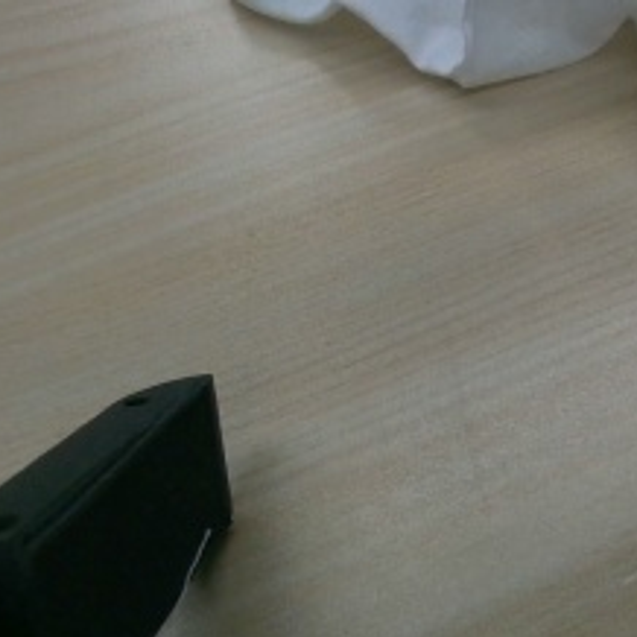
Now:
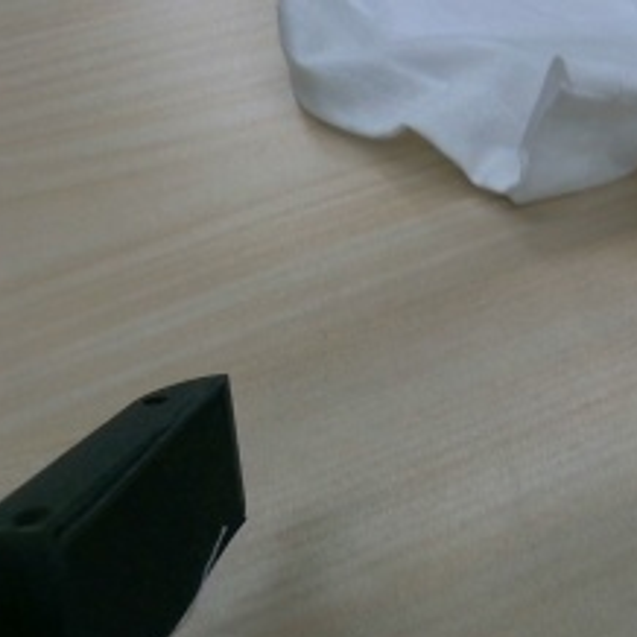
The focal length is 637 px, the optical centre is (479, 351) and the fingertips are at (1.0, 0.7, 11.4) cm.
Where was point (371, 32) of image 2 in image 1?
out of view
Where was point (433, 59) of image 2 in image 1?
out of view
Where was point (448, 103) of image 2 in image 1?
out of view
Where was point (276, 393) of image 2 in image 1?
[194, 296]
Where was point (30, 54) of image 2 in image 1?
out of view
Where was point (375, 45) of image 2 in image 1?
out of view
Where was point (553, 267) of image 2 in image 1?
[506, 154]
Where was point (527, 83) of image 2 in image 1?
out of view
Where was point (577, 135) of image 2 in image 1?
[525, 5]
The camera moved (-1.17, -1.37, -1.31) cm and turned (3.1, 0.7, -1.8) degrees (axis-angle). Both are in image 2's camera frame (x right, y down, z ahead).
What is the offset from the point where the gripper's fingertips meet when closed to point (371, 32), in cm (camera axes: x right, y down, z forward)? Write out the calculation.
In image 1: out of view, so can't triangulate
Estimated depth: about 17.5 cm
Right of the camera = (x - centre x) * depth / focal length = (371 - 479) * 17.5 / 637 = -3.0 cm
Down from the camera = (y - centre y) * depth / focal length = (32 - 351) * 17.5 / 637 = -8.8 cm
From the fingertips = (right, down, depth) - fingertips = (-3.0, -8.8, 17.5) - (1.0, 0.7, 11.4) = (-4.0, -9.5, 6.1) cm
Would closing now pinch that exact spot? no
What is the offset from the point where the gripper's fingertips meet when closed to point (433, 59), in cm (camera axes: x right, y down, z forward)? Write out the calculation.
In image 1: out of view, so can't triangulate
Estimated depth: about 15.8 cm
Right of the camera = (x - centre x) * depth / focal length = (433 - 479) * 15.8 / 637 = -1.1 cm
Down from the camera = (y - centre y) * depth / focal length = (59 - 351) * 15.8 / 637 = -7.2 cm
From the fingertips = (right, down, depth) - fingertips = (-1.1, -7.2, 15.8) - (1.0, 0.7, 11.4) = (-2.1, -7.9, 4.4) cm
Would closing now pinch that exact spot? no
